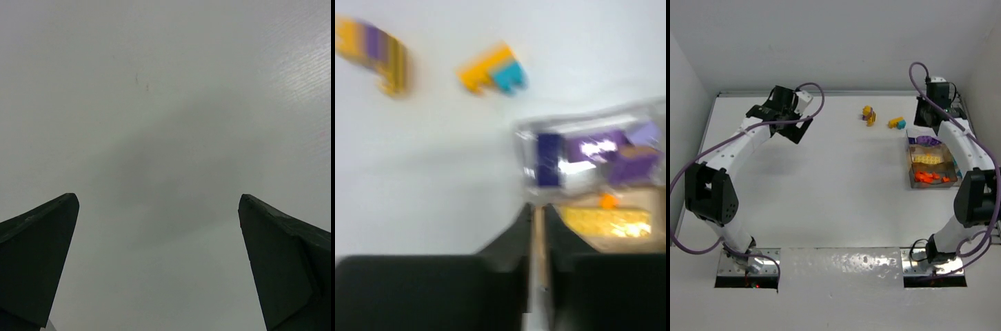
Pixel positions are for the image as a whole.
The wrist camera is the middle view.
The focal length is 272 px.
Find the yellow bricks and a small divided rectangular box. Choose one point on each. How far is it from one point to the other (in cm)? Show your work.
Yellow bricks: pixel (607, 221), depth ≈ 30.2 cm
Small divided rectangular box: pixel (607, 112), depth ≈ 31.7 cm
Difference across the image ≈ 12.4 cm
Depth difference = 31.7 - 30.2 = 1.5 cm
Distance = √(difference across the image² + depth difference²) = √(12.4² + 1.5²) = 12.5 cm
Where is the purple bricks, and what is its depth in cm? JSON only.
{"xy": [621, 152], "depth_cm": 26.9}
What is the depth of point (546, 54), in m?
0.315
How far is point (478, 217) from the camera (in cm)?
32.3
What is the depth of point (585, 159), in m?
0.279
